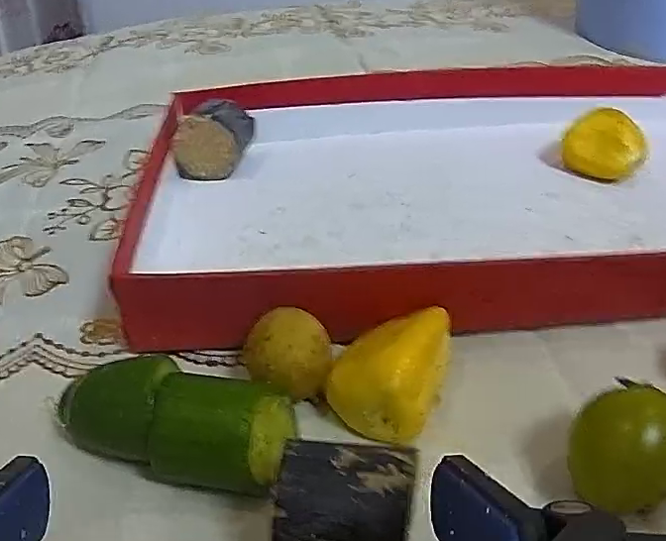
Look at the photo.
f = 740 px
i need the depth for pixel (204, 93)
(Unit: cm) Digits only.
39.4
i need the depth for pixel (570, 107)
(Unit: cm) Digits only.
40.7
i need the depth for pixel (636, 362)
(Unit: cm) Digits only.
24.5
i need the depth for pixel (634, 93)
(Unit: cm) Digits only.
40.7
i need the depth for pixel (20, 74)
(Unit: cm) Digits only.
57.0
